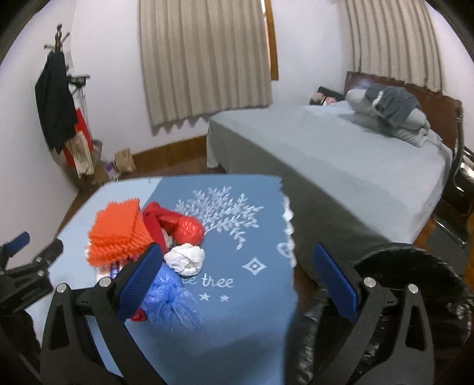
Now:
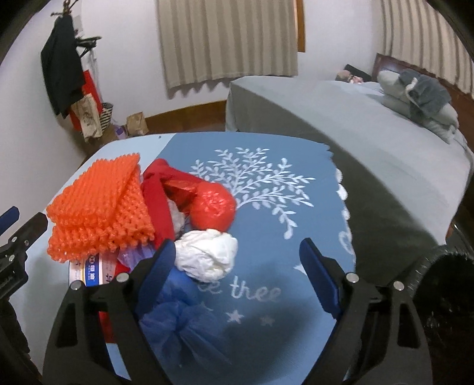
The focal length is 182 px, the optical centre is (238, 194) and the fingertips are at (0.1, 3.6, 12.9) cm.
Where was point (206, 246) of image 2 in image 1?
[184, 252]
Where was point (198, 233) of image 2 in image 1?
[180, 246]
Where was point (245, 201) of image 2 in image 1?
[211, 228]
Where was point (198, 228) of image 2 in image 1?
[180, 244]
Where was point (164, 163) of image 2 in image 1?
[156, 205]
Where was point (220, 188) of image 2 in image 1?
[193, 220]
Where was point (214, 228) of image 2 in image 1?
[189, 242]
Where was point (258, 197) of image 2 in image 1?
[221, 224]
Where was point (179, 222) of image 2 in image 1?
[169, 241]
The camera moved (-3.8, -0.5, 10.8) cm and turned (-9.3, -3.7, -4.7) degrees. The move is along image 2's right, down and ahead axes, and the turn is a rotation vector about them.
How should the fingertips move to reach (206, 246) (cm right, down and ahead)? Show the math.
In image 1: (184, 252)
Lens distortion: too large to triangulate
Depth: about 12.8 cm
Right of the camera: about -2.3 cm
Down from the camera: about 3.8 cm
From the fingertips = (right, down, depth) - fingertips = (-2.3, 3.8, 12.8) - (0.1, 3.6, 12.9) = (-2.4, 0.2, -0.1) cm
Would closing now pinch that exact spot? maybe
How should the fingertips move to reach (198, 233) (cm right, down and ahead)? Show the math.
In image 1: (180, 246)
Lens distortion: too large to triangulate
Depth: about 14.0 cm
Right of the camera: about -3.2 cm
Down from the camera: about 3.1 cm
From the fingertips = (right, down, depth) - fingertips = (-3.2, 3.1, 14.0) - (0.1, 3.6, 12.9) = (-3.3, -0.5, 1.1) cm
Would closing now pinch that exact spot? maybe
